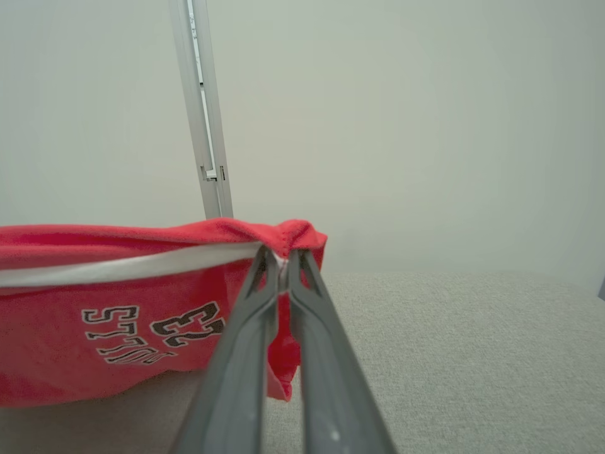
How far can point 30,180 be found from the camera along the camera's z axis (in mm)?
773

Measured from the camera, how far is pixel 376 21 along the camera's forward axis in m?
0.633

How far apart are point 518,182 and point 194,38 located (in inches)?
30.80

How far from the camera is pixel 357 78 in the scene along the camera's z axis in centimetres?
66.7

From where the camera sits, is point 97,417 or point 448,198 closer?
point 97,417

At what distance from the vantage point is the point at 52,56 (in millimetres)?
665

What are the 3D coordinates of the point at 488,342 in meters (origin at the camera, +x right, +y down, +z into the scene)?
(0.197, 0.123, 0.346)

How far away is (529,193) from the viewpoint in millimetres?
737

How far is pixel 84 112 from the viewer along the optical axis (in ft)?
2.323

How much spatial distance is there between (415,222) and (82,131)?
85.3 cm

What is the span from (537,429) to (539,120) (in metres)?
0.656

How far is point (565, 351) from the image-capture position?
33.2 cm

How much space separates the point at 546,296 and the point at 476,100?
431 millimetres

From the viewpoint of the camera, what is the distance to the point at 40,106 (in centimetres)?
70.5

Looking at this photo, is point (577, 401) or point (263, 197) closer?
point (577, 401)

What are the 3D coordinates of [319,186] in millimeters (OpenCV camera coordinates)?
(41, -95, 751)
